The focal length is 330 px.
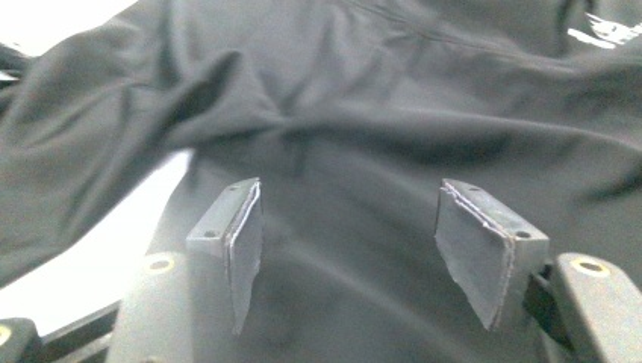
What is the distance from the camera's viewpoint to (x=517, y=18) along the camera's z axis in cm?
21.2

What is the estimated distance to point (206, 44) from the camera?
205mm

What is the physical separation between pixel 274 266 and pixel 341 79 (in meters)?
0.111

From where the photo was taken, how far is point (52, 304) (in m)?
0.110

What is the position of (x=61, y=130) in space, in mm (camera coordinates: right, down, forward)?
(-138, -27, 174)

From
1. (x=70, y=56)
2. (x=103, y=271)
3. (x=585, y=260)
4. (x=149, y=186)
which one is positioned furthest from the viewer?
(x=70, y=56)

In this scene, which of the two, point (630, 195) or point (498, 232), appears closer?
point (498, 232)

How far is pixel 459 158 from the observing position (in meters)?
0.159

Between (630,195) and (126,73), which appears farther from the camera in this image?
(126,73)

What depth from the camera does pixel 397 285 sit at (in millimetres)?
130

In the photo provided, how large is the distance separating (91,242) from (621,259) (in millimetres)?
222

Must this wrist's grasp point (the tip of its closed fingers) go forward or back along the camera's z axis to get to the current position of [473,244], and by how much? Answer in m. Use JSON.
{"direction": "back", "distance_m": 0.030}

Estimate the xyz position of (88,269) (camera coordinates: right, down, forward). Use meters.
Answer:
(-0.087, 0.034, 0.123)

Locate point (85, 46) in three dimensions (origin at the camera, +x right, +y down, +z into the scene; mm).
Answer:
(-149, -86, 207)

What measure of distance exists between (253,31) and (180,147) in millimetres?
95

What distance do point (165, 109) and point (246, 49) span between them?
2.44 inches

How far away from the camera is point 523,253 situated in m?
0.068

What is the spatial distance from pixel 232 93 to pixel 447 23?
5.66 inches

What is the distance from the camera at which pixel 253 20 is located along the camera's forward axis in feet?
0.709

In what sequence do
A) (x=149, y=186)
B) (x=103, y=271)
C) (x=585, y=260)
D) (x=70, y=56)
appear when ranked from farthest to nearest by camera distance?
1. (x=70, y=56)
2. (x=149, y=186)
3. (x=103, y=271)
4. (x=585, y=260)

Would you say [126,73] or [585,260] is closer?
[585,260]

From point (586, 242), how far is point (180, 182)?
0.593ft

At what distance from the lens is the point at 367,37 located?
20.6cm

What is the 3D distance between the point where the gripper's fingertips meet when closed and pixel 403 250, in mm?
42

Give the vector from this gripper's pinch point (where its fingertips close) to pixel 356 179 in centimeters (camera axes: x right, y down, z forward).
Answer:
(0.8, -0.7, 4.2)

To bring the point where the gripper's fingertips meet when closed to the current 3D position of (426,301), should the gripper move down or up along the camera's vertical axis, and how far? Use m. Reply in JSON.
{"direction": "down", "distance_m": 0.040}

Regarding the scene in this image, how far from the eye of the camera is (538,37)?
0.202 meters
